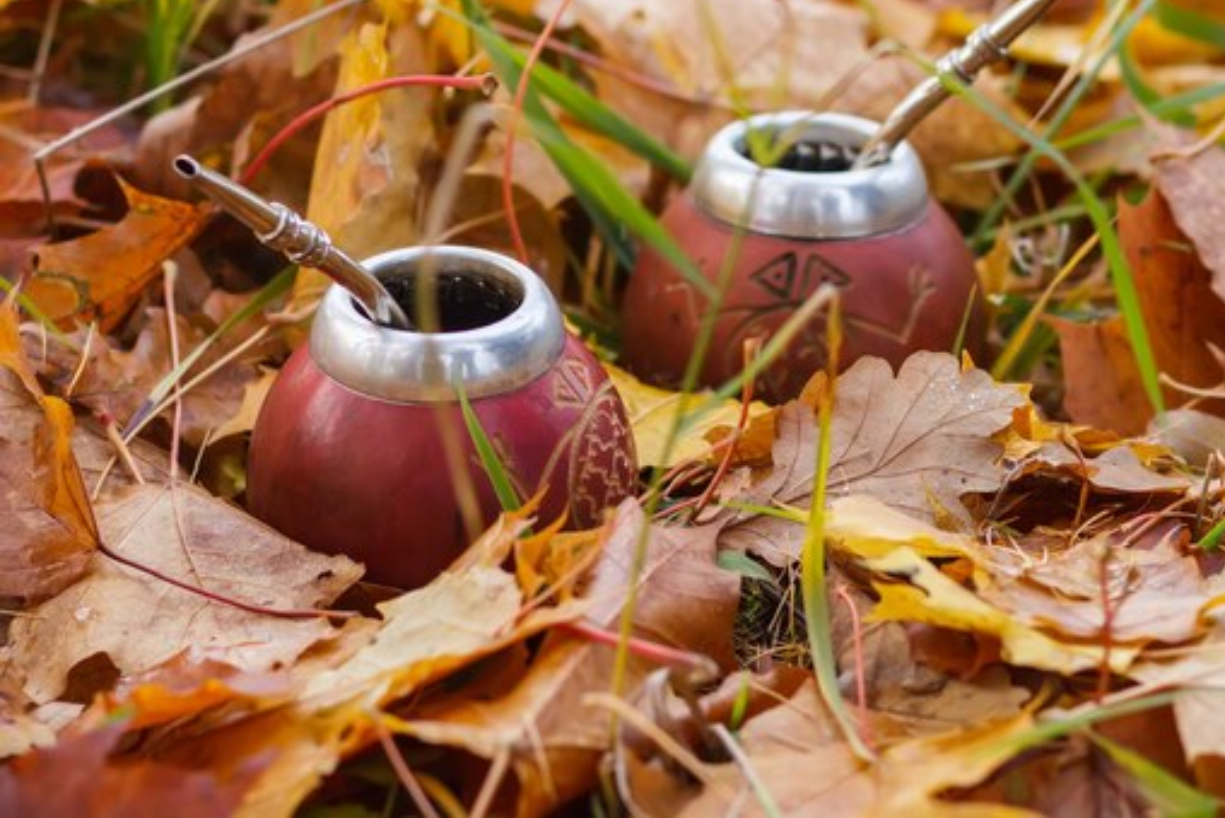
[INFO] closer to viewer the orange leaf seen at (x=112, y=261) vs the green grass blade seen at (x=821, y=573): The green grass blade
[INFO] width (the metal bombilla straw seen at (x=295, y=240)): 1 cm
[INFO] the silver metal band seen at (x=440, y=351) long side: 6 cm
